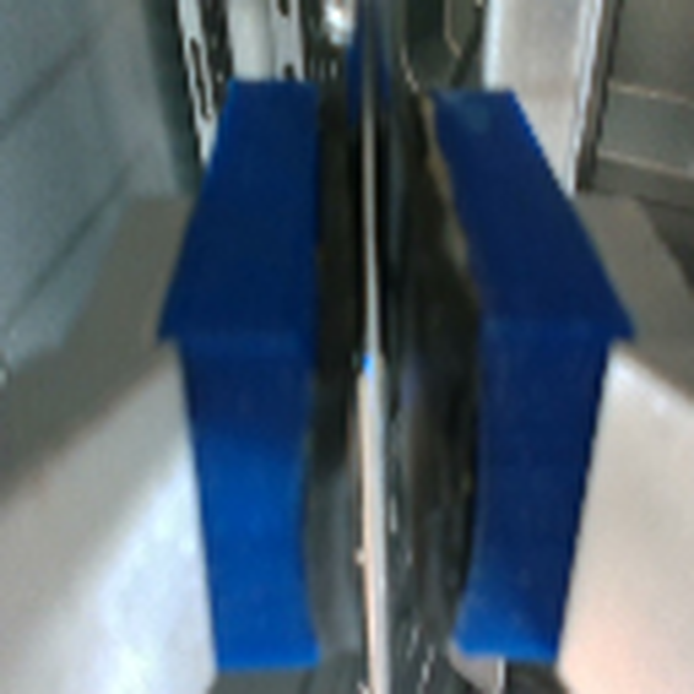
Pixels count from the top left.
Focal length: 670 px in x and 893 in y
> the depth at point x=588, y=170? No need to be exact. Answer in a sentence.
The range from the camera to point x=588, y=170 is 10 inches.
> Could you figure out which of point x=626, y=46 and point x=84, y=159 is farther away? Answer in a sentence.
As for point x=626, y=46 and point x=84, y=159, the farther away is point x=626, y=46.
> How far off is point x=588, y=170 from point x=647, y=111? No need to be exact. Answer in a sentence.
The straight-line distance between point x=647, y=111 and point x=588, y=170 is 1 inch.
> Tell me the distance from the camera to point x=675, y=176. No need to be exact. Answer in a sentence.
The distance from the camera to point x=675, y=176 is 10 inches.
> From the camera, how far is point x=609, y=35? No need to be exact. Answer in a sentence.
From the viewpoint of this photo, point x=609, y=35 is 10 inches away.
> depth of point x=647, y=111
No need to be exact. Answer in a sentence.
From the lens, point x=647, y=111 is about 10 inches away.
